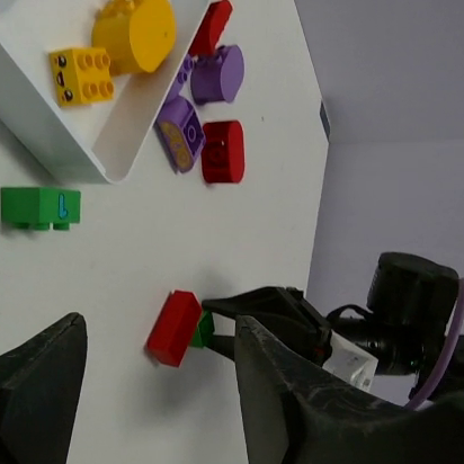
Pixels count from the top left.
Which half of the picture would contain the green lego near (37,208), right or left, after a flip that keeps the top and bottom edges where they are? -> Right.
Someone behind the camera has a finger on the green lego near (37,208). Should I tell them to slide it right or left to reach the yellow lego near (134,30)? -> Right.
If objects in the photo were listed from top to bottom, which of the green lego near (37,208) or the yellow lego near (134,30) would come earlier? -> The yellow lego.
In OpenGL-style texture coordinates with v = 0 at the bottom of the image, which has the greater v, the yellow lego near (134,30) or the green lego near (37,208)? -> The yellow lego.
